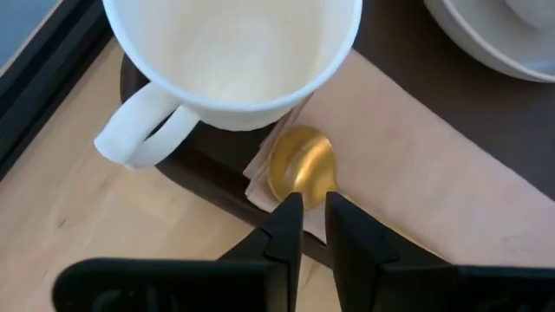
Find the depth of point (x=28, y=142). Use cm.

~16.2 centimeters.

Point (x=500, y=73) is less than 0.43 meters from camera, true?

Yes.

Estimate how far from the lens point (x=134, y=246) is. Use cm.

~16.8 centimeters.

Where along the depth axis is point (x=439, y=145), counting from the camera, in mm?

~200 millimeters.

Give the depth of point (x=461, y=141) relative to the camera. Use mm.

~204 millimeters.

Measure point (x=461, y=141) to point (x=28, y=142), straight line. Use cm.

~28.2 centimeters.

